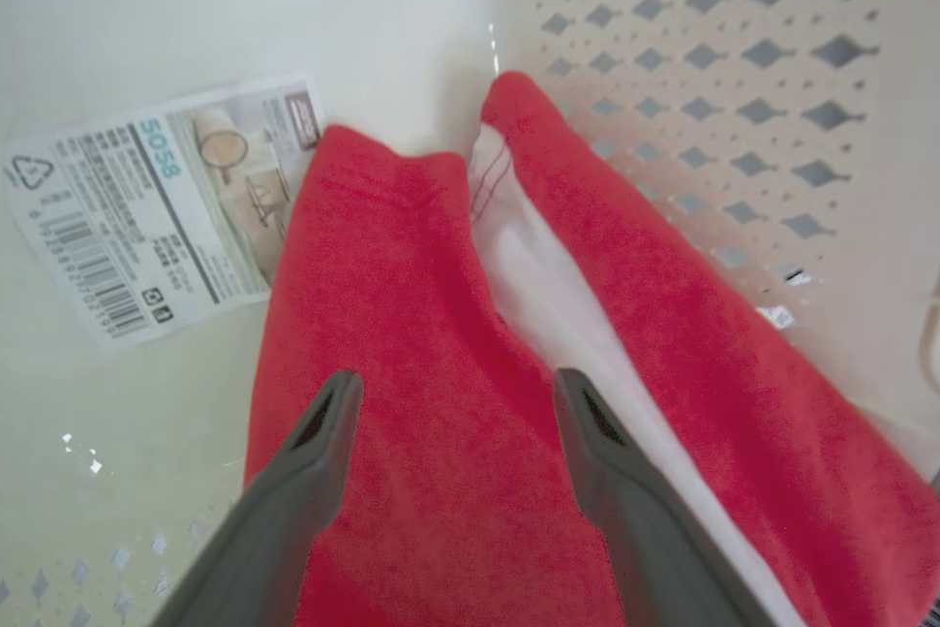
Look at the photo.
Input: narrower than 0.033 m, the printed label located at [145, 207]?
Output: No.
Input: What depth does the camera see the printed label located at [145, 207] at in m? Just the number.
Output: 0.14
